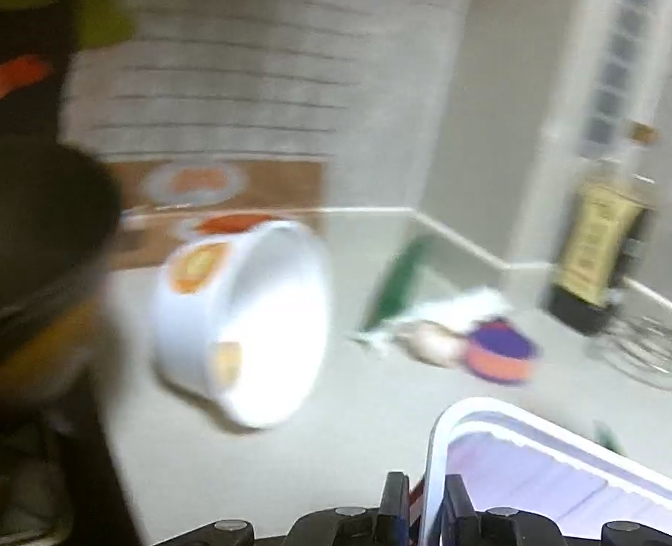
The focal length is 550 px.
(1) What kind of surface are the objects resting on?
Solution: They are resting on a smooth, pale countertop.
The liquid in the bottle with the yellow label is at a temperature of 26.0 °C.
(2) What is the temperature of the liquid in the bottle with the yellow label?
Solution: The liquid in the bottle is at 26.0 °C.
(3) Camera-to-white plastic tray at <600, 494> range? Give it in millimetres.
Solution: 169 millimeters.
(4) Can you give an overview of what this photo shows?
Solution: A blurry view of a pale countertop shows a white round container lying on its side, with a long green item, a pale rounded item and a purple and orange object further back. A bottle with a yellow label stands at the right, and a light-rimmed tray or bin is in the lower right. Dark gripper parts show along the bottom edge, and a dark pan-like object is at the left.
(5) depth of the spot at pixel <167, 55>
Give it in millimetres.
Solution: 539 millimeters.
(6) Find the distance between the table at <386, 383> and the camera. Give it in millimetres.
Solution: 486 millimeters.
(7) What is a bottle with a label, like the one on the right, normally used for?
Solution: It is normally used for storing and pouring a liquid.
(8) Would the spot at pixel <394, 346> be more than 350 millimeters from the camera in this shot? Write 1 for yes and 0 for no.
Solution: 1
